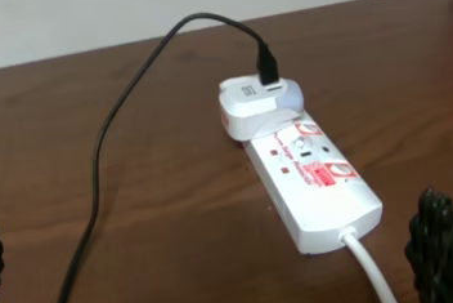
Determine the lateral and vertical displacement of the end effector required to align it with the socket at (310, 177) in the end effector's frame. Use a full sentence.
Aligning the claw with the socket at (310, 177) in the gripper's frame takes 3.2 in to the right and 4.4 in down.

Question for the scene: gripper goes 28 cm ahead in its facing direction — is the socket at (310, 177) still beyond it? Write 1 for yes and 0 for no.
0

